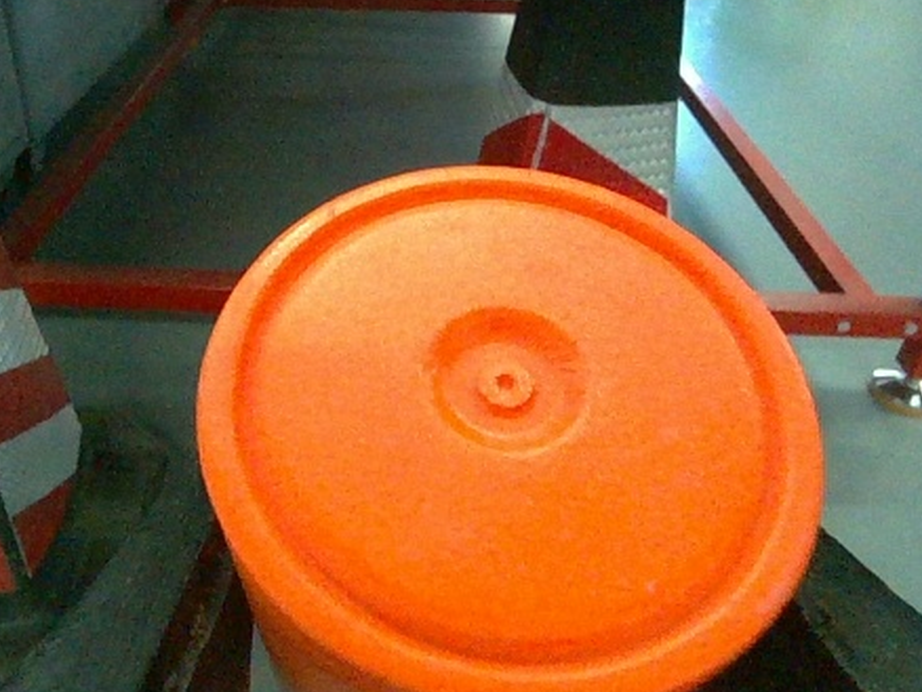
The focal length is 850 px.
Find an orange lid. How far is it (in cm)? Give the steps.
Pixel: (508, 436)
Edge pixels: (210, 341), (813, 542)
Apparent span = √((813 − 210)² + (542 − 341)²) = 636 px
Real span ≈ 4.8 cm
Distance from the camera = focal length × real span ÷ apparent span = 850 × 4.8 ÷ 636 = 6.4 cm
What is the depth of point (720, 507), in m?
0.063
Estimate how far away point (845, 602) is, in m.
0.067
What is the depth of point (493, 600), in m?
0.061
